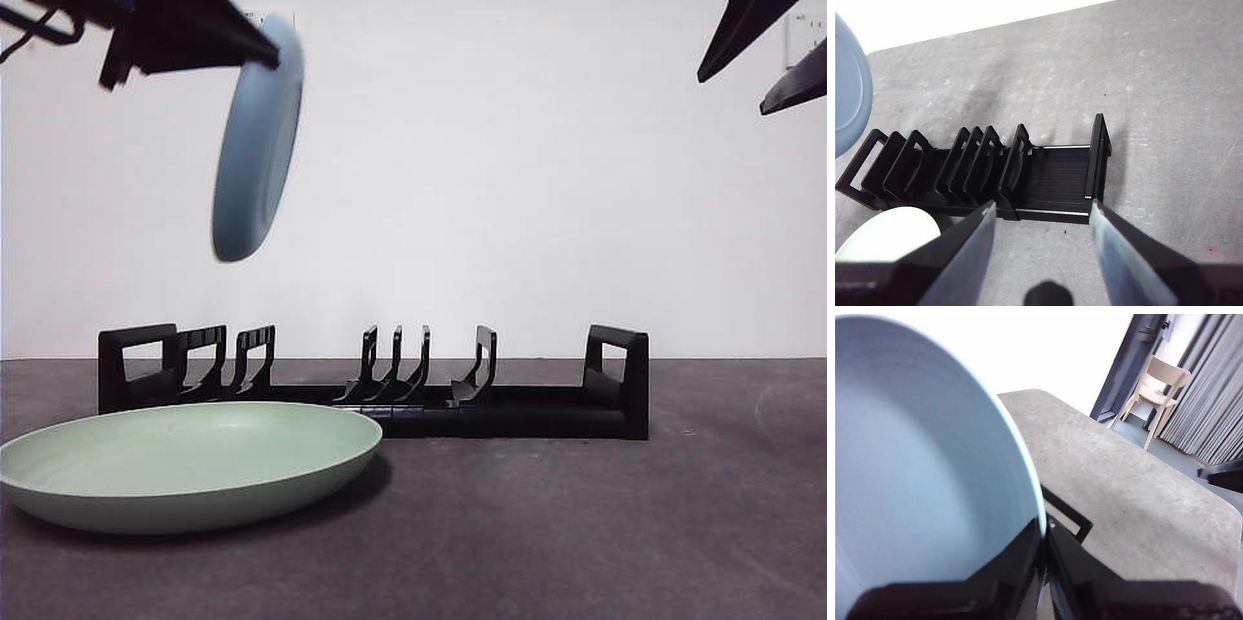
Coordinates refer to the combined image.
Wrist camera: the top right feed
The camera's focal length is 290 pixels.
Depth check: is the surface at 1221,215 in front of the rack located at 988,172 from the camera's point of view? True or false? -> True.
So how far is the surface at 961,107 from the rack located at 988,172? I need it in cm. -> 23.8 centimetres.
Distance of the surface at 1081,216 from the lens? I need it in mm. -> 353 millimetres.
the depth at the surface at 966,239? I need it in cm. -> 9.1 centimetres.
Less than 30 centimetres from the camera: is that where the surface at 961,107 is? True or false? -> False.
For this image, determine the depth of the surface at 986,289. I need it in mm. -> 357 millimetres.
